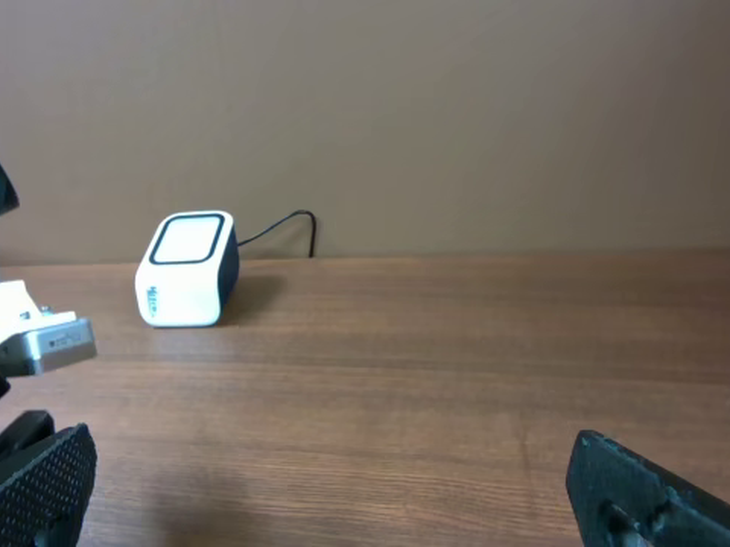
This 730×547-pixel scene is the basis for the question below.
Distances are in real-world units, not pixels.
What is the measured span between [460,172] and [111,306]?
0.43m

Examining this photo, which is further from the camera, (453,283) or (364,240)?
(364,240)

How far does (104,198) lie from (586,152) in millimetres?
599

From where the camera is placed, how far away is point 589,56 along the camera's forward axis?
0.52m

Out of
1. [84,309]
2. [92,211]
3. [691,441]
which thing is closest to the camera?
[691,441]

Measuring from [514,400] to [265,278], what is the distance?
1.091 feet

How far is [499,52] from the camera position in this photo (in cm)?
52.0

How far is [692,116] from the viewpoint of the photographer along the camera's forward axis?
53.6cm

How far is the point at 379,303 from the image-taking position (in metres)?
0.53

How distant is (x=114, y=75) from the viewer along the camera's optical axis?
56.0cm

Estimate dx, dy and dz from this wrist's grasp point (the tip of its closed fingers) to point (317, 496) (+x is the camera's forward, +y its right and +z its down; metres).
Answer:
(0.214, -0.024, 0.106)

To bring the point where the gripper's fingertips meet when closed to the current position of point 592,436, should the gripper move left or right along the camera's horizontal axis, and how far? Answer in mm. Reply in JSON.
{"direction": "right", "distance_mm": 48}

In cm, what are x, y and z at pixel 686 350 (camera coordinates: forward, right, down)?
(42.6, 26.7, 6.4)

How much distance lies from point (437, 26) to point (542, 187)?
0.21 m

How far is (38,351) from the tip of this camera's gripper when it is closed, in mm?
203

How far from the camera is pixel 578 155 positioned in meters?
0.56

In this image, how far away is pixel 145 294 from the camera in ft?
1.61

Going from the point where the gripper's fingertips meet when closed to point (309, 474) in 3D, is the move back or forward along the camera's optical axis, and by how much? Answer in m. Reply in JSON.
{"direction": "forward", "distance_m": 0.229}

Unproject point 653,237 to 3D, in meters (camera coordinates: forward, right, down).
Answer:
(0.601, 0.338, -0.042)

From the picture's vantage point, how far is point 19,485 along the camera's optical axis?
6.9 cm

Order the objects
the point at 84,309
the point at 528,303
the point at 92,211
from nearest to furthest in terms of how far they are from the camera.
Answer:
1. the point at 528,303
2. the point at 84,309
3. the point at 92,211

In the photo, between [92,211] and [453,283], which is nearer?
[453,283]

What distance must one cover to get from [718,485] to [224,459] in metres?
0.31

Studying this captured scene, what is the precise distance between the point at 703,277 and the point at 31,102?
80.0cm

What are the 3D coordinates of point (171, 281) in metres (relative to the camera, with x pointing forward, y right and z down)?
(0.485, -0.196, 0.008)

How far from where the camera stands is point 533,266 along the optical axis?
585 mm
